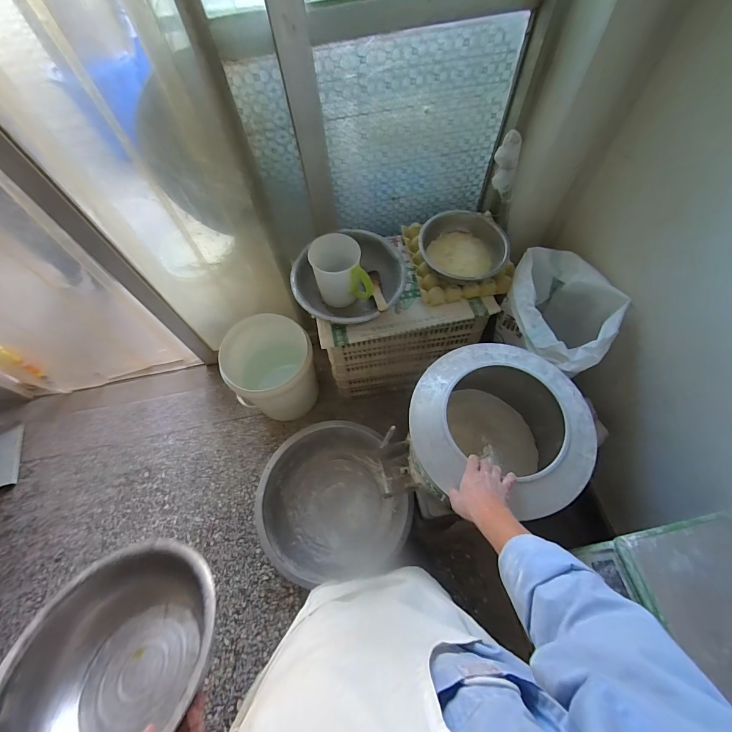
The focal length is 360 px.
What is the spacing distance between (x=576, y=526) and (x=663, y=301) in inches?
31.63

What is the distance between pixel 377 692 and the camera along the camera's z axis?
242mm

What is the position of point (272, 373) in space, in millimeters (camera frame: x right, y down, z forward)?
(-374, 31, 1442)

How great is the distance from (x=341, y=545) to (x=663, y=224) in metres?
1.37

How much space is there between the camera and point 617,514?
1.12m

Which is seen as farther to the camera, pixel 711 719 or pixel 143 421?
pixel 143 421

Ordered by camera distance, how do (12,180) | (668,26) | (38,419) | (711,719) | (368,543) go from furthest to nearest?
(38,419), (368,543), (12,180), (668,26), (711,719)

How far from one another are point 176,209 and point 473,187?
2.903 feet

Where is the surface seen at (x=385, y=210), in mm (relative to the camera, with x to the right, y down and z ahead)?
(65, -500, 1152)

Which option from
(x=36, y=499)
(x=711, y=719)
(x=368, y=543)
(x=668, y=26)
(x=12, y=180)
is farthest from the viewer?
(x=36, y=499)

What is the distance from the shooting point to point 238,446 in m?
1.47

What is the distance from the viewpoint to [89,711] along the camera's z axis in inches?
22.39

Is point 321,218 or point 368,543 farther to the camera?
point 368,543

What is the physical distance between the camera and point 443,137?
95.1cm

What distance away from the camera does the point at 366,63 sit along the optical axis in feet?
2.52

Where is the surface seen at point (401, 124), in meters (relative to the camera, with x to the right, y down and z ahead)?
(0.090, -0.607, 0.899)

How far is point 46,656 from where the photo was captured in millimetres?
592

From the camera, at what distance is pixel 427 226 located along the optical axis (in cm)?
101.8

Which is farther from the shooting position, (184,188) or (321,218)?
(321,218)

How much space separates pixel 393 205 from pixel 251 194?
1.425ft

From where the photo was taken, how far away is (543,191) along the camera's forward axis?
3.260ft

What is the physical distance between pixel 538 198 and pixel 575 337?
0.46 m

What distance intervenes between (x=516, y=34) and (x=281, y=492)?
1.48 meters
